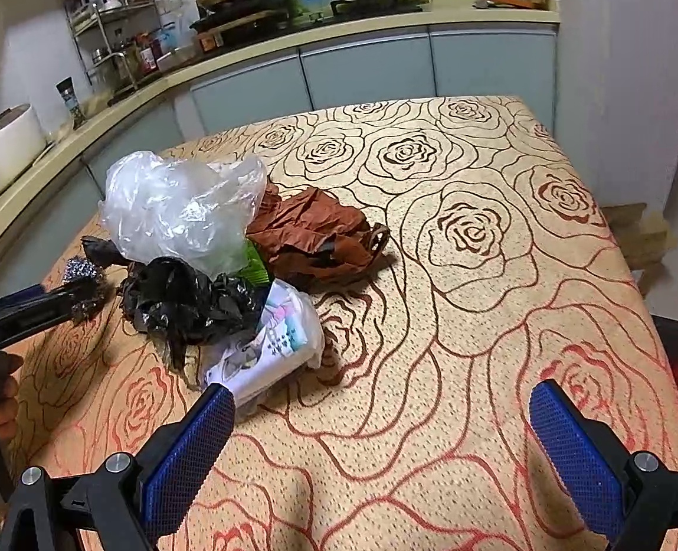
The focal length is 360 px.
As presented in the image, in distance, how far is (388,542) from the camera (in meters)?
0.123

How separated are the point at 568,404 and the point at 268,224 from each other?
186mm

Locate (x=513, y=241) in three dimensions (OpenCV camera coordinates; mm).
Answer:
(120, -24, 231)

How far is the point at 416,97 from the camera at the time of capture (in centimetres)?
94.9

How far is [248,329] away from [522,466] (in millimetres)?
147

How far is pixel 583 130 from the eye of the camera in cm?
77.4

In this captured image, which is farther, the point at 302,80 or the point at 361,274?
the point at 302,80

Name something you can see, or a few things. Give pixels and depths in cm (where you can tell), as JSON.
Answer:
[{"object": "white packet", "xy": [273, 349], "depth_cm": 16.0}, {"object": "clear bag", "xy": [179, 207]}]

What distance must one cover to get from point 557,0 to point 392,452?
3.754 feet

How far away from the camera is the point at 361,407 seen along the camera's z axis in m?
0.175

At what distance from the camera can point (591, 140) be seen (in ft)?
2.443

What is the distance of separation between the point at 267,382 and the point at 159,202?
0.118 meters

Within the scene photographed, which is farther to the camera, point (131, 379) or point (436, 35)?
point (436, 35)

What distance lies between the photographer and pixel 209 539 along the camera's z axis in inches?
5.37

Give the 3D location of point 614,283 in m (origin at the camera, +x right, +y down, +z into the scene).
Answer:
(0.174, 0.004, 0.183)

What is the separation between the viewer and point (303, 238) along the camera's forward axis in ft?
0.693

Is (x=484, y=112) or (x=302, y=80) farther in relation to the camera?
(x=302, y=80)

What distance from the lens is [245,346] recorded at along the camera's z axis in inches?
6.82
